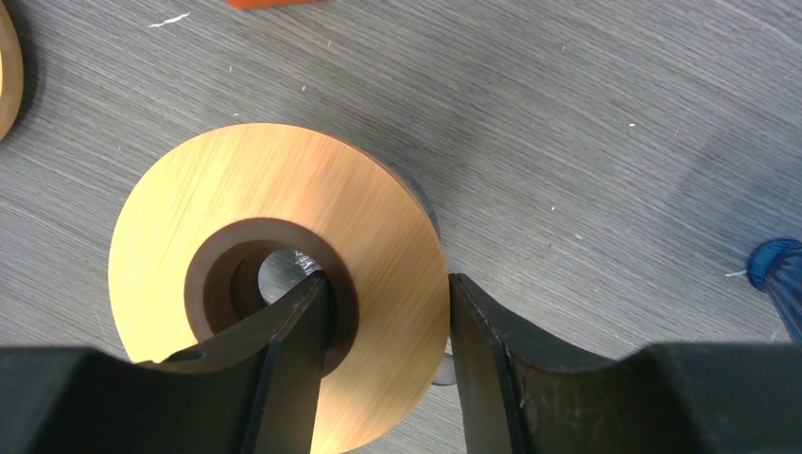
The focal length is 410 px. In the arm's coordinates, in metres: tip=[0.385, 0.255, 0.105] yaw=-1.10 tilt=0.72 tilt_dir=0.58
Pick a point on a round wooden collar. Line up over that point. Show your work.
Round wooden collar: pixel (263, 188)
Going straight down, the gripper lands at: (387, 281)
Offset right in the picture ≈ -0.037 m
Offset up in the picture ≈ 0.036 m
Picture right, in the arm's axes = (cos(yaw), sin(yaw)) = (cos(-1.10), sin(-1.10)) = (0.454, -0.891)
Picture up, in the arm's axes = (-sin(yaw), cos(yaw)) = (0.891, 0.454)
Move = offset right * picture right + offset up * picture up = -0.037 * (0.454, -0.891) + 0.036 * (0.891, 0.454) = (0.015, 0.049) m
Goal = tip + move = (0.385, 0.255) + (0.015, 0.049) = (0.400, 0.304) m
Distance to move = sqrt(0.015^2 + 0.049^2) = 0.051 m
Lined up before the move (within 0.02 m)? 0.051 >= 0.02, so no
